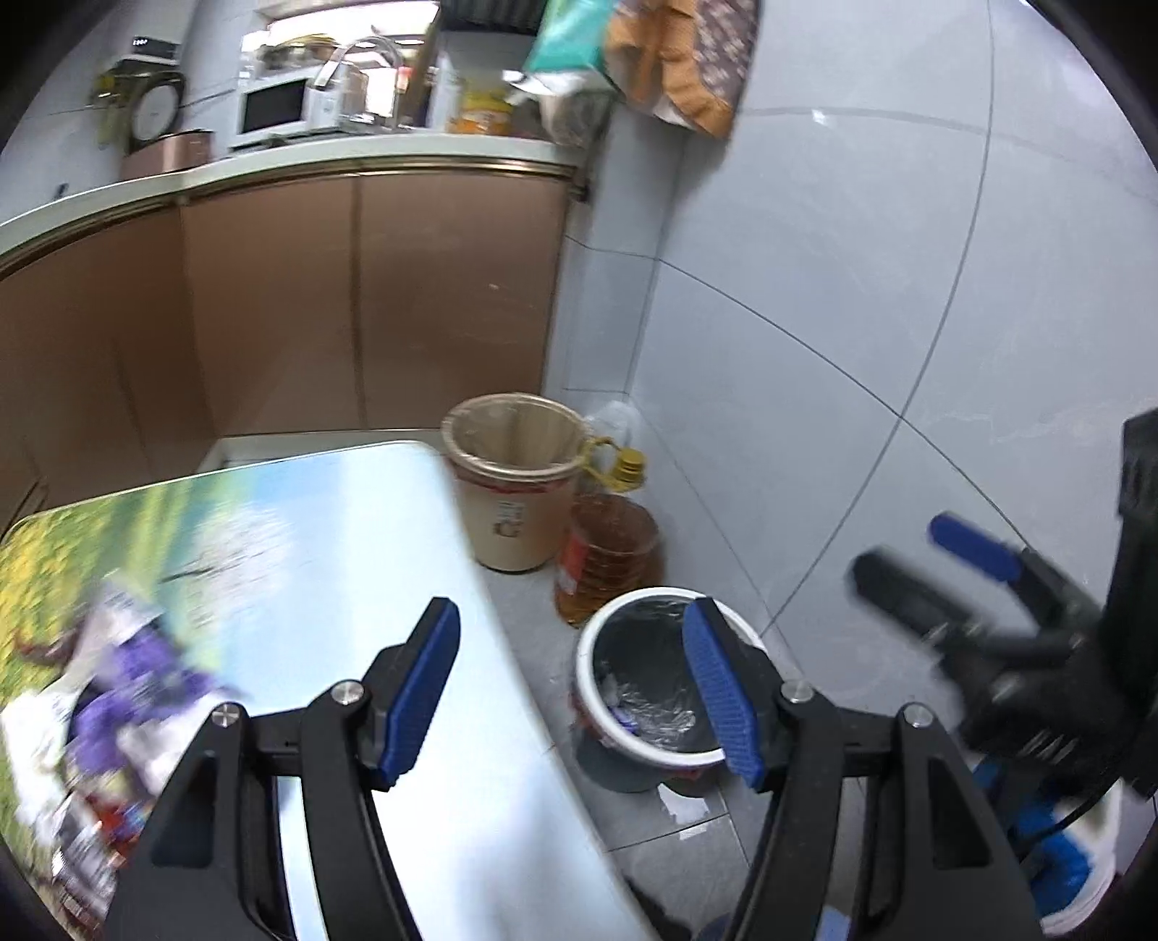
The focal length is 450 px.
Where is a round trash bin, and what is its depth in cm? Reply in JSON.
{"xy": [512, 446], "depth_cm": 93.3}
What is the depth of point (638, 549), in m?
0.700
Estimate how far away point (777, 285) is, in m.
0.470
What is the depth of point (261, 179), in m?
0.586
